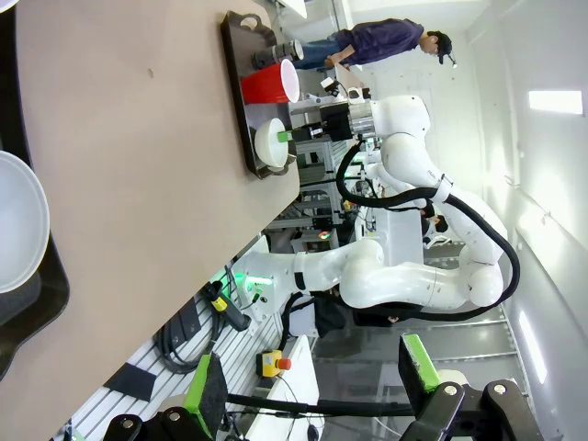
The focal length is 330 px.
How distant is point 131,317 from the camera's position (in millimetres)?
388

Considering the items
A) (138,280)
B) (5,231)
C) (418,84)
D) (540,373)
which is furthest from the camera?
(418,84)

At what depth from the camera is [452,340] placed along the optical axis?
3.041 metres

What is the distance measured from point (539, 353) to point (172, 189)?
11.608 feet

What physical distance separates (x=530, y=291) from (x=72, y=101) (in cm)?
389.6

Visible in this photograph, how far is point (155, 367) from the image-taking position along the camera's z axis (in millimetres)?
591

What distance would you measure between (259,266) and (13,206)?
771 millimetres

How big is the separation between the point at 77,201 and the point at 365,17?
4.163 metres

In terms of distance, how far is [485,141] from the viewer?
3.918m

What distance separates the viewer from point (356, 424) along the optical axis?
6.321ft

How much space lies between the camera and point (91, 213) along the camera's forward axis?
33.9cm

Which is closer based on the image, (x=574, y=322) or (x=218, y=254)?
(x=218, y=254)

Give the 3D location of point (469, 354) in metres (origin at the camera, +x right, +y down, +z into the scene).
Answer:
(1.769, 1.288, 2.847)

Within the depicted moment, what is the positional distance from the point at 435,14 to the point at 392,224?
322.3 centimetres

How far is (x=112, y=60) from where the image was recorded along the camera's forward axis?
35.7cm

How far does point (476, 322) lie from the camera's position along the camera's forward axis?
3.185 meters

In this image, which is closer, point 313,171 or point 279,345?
point 279,345

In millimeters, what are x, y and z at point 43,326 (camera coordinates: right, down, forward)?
(-233, 94, 238)

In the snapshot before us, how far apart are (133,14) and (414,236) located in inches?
73.87

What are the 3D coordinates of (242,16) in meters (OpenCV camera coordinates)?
(-0.119, -0.486, 0.661)

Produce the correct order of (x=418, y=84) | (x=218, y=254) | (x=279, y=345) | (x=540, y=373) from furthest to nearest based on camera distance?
(x=418, y=84) > (x=540, y=373) > (x=279, y=345) > (x=218, y=254)

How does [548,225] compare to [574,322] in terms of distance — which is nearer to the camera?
[574,322]

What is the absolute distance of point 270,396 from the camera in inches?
36.01
